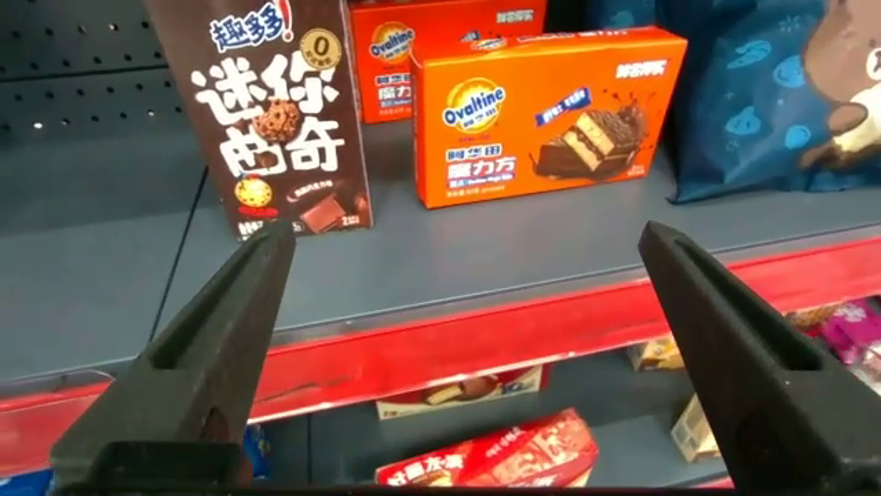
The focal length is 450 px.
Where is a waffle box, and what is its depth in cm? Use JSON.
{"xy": [255, 53], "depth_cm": 22.3}
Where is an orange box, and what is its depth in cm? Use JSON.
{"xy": [540, 109], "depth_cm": 29.1}
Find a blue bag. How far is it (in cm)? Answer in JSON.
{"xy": [775, 126], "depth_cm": 28.4}
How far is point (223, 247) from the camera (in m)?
0.29
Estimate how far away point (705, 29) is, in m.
0.32
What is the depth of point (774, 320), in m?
0.08
